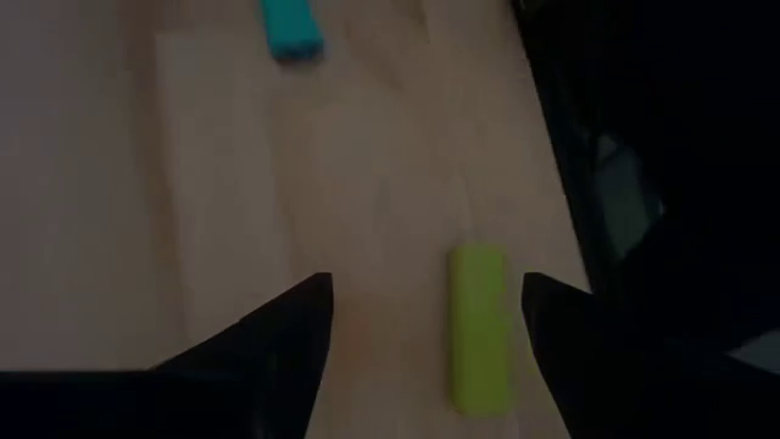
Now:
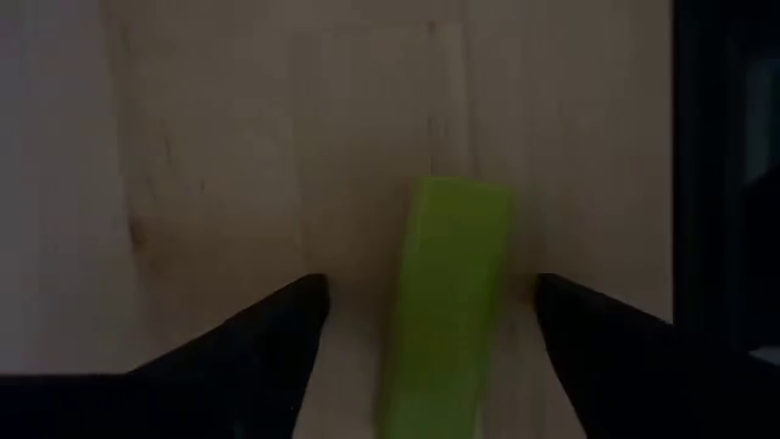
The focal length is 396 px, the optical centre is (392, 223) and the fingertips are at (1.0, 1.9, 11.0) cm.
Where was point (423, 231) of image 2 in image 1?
[466, 275]
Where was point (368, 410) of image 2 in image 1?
[443, 391]
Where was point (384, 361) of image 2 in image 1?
[450, 353]
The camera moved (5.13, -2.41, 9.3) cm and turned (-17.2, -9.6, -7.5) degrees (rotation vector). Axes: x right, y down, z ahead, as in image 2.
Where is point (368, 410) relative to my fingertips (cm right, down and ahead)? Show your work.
Match in image 1: (443, 391)
Lens distortion: small
Corrected for the turn = (443, 391) rotated by (17.2, 9.6, 7.5) degrees = (492, 275)
Shift in y = 275 - 410 = -135 px
Pixels from centre = 275 - 223 = 52 px
Depth = (focal length * move down - pixels from centre * move ahead) / shift = (396 * (-2.41) - 52 * 9.3) / (-135) = (-954.36 - 483.6) / (-135) = -1437.96 / (-135) = 10.7 cm
Right of the camera = (x - centre x) * depth / focal length = (368 - 392) * 10.7 / 396 = -0.6 cm
Down from the camera = (y - centre y) * depth / focal length = (410 - 223) * 10.7 / 396 = 5.1 cm
From the fingertips = (right, down, depth) - fingertips = (-0.6, 5.1, 10.7) - (1.0, 1.9, 11.0) = (-1.6, 3.2, -0.3) cm
Would closing now pinch that exact spot? no
